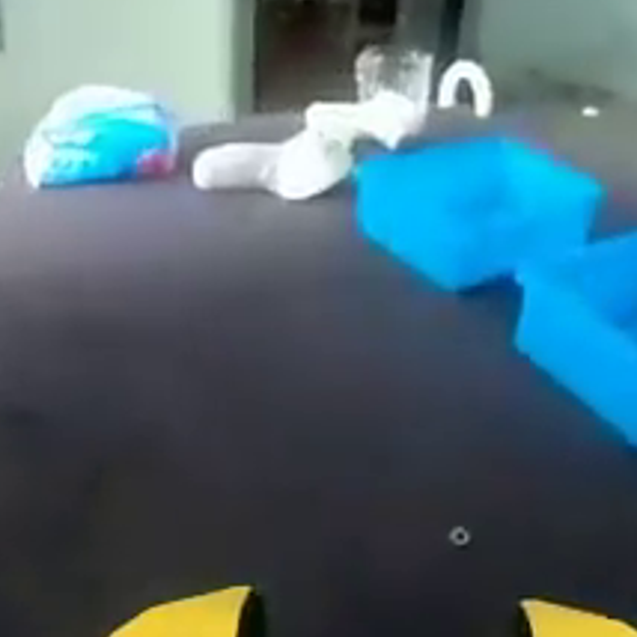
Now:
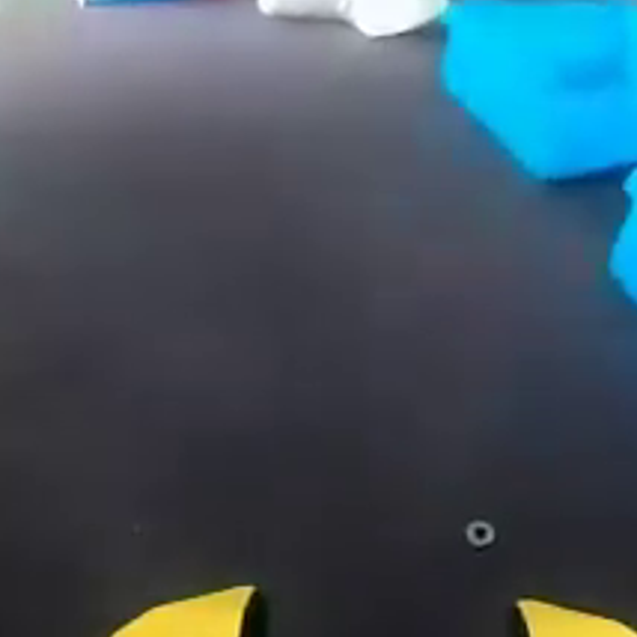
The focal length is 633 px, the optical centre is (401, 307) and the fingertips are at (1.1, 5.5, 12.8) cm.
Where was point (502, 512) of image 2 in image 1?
[470, 524]
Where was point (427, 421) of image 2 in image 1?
[394, 474]
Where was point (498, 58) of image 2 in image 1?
[402, 199]
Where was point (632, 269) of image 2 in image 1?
[533, 341]
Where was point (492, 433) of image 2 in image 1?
[447, 474]
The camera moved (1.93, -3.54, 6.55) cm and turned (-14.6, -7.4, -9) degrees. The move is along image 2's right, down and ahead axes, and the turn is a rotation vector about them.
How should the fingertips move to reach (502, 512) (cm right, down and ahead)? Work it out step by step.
In image 1: (470, 524)
Lens distortion: small
With the camera's turn undone = (470, 524) rotated by (14.6, 7.4, 9) degrees = (527, 372)
Disparity in y = 372 - 512 = -140 px
Pixels from centre = 372 - 307 = 65 px
Depth = (focal length * move down - pixels from centre * move ahead) / disparity = (633 * (-3.54) - 65 * 6.55) / (-140) = (-2240.82 - 425.75) / (-140) = -2666.57 / (-140) = 19.0 cm
Right of the camera: about 3.2 cm
Down from the camera: about 6.5 cm
From the fingertips = (right, down, depth) - fingertips = (3.2, 6.5, 19.0) - (1.1, 5.5, 12.8) = (2.1, 1.0, 6.2) cm
Between the fingers? no
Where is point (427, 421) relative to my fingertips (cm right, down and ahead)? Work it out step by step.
In image 1: (394, 474)
Lens distortion: small
With the camera's turn undone = (394, 474) rotated by (14.6, 7.4, 9) degrees = (462, 313)
Disparity in y = 313 - 421 = -108 px
Pixels from centre = 313 - 307 = 6 px
Depth = (focal length * move down - pixels from centre * move ahead) / disparity = (633 * (-3.54) - 6 * 6.55) / (-108) = (-2240.82 - 39.3) / (-108) = -2280.12 / (-108) = 21.1 cm
Right of the camera = (x - centre x) * depth / focal length = (427 - 401) * 21.1 / 633 = 0.9 cm
Down from the camera = (y - centre y) * depth / focal length = (421 - 307) * 21.1 / 633 = 3.8 cm
From the fingertips = (right, down, depth) - fingertips = (0.9, 3.8, 21.1) - (1.1, 5.5, 12.8) = (-0.2, -1.7, 8.3) cm
Between the fingers? no
